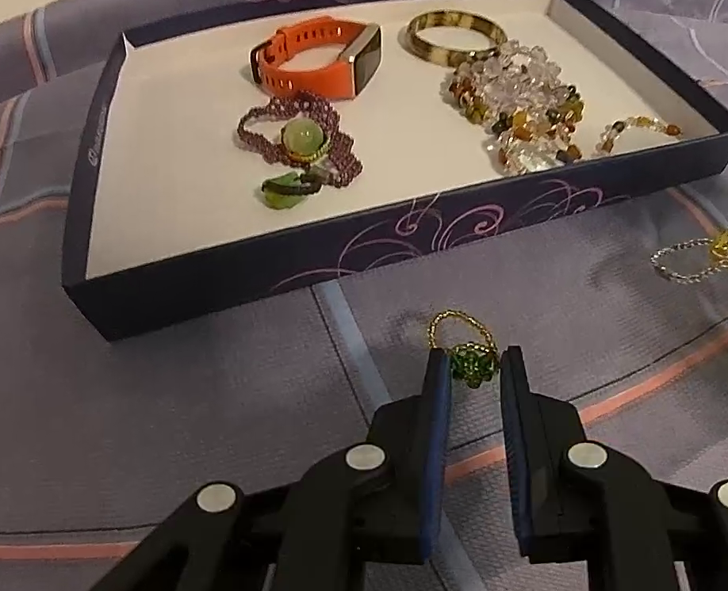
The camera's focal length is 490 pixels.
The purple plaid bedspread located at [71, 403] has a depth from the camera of 14.2 cm.
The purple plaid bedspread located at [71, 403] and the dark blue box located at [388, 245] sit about 12.4 cm from each other.
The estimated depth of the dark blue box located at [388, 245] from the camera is 16.1 cm.
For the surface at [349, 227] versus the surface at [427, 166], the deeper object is the surface at [427, 166].
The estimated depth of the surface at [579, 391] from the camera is 14.0 cm.
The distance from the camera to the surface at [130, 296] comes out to 14.2 cm.
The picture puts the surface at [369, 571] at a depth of 11.5 cm.
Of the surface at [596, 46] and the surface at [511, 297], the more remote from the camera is the surface at [596, 46].
